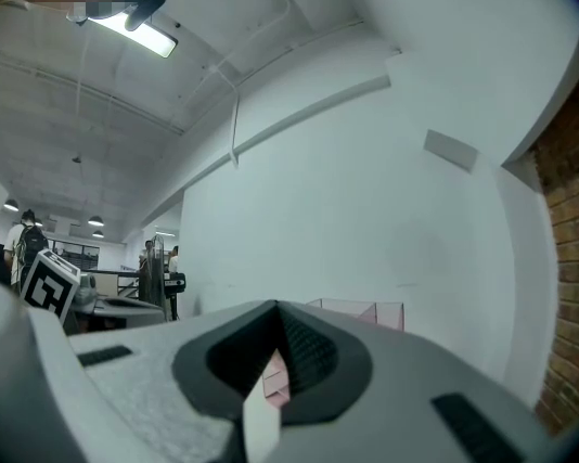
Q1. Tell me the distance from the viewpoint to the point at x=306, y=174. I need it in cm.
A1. 87.4 cm.

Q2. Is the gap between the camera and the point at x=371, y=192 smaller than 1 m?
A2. Yep

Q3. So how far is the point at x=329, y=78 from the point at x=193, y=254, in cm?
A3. Approximately 179.0 cm.

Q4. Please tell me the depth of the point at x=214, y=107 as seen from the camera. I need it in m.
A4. Close to 1.688 m.

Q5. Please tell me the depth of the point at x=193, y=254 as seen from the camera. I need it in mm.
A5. It's roughly 1409 mm from the lens.

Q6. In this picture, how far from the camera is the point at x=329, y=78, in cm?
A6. Looks like 80.9 cm.

